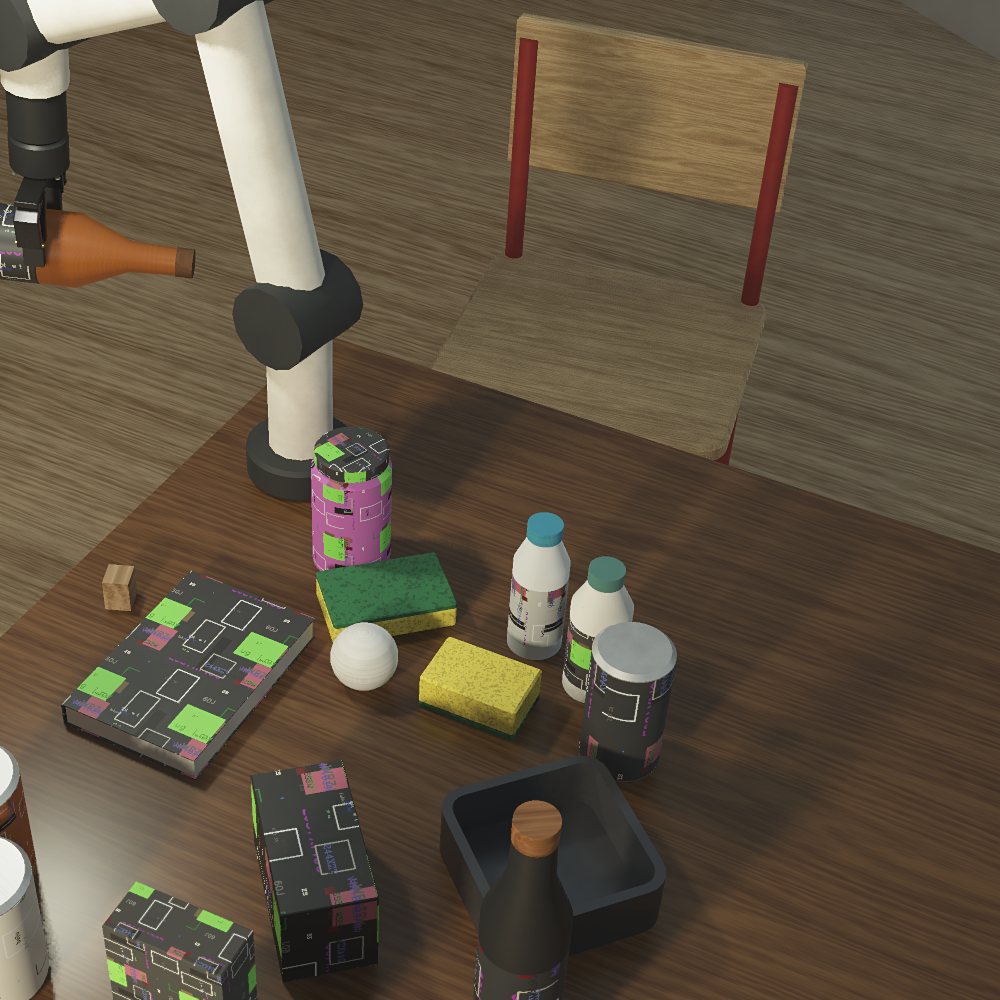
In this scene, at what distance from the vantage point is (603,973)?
3.913 feet

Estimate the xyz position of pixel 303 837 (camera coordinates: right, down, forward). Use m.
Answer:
(-0.139, 0.239, 1.175)

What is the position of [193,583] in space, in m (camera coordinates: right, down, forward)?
(-0.269, 0.073, 1.453)

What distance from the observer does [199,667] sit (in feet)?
4.51

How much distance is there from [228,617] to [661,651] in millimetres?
386

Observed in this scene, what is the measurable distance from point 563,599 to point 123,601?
38.5 centimetres

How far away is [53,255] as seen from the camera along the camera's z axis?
1.64 metres

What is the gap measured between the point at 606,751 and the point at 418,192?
2562 millimetres

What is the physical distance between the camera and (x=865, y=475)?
2992 mm

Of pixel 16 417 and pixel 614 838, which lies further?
pixel 16 417

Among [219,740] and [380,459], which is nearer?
[219,740]

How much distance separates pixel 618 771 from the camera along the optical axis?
1321 mm

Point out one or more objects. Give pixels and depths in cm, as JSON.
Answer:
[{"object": "tray", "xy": [590, 847], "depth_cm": 127.7}, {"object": "book", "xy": [189, 674], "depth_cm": 136.7}]

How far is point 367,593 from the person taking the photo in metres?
1.45

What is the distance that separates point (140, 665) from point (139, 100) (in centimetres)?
287.4

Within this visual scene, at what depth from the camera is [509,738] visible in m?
1.36

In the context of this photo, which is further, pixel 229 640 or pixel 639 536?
pixel 639 536

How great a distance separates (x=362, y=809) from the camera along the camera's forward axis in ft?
4.25
